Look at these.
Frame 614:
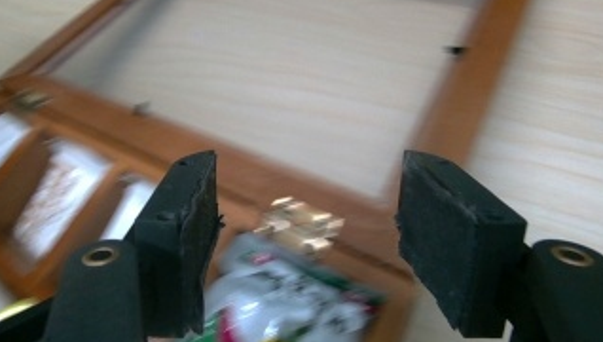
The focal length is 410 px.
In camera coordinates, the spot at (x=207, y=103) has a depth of 0.248 meters.
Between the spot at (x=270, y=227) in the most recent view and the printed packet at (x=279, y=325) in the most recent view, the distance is 0.032 meters.
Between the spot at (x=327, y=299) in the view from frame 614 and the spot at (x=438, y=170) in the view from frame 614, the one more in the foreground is the spot at (x=438, y=170) in the view from frame 614.
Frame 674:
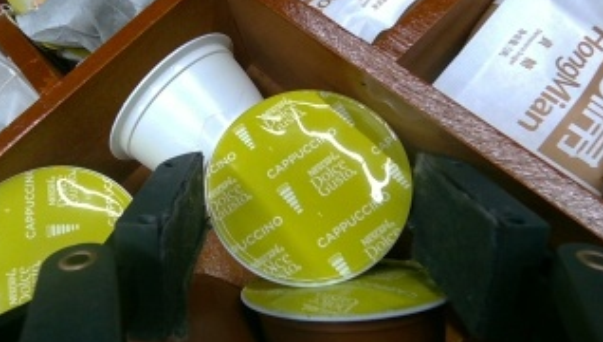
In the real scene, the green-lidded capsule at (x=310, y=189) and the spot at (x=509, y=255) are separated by 0.049 meters, point to point.
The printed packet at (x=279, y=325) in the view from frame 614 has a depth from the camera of 0.136 meters.
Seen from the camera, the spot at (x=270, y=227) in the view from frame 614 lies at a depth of 0.146 meters.
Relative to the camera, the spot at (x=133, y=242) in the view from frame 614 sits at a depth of 0.071 meters.
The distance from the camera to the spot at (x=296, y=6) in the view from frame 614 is 0.268 meters.
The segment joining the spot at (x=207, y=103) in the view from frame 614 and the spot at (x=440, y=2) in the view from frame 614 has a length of 0.150 meters.
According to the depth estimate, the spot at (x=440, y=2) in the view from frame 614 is 0.242 meters from the camera.
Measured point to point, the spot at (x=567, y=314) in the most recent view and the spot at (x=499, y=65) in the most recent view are 0.071 meters apart.
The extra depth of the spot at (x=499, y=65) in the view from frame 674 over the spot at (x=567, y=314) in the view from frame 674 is 0.051 meters.
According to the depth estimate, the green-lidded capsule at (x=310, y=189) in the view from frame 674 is 0.104 meters from the camera.
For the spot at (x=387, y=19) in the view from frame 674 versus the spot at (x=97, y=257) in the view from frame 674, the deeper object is the spot at (x=387, y=19) in the view from frame 674.
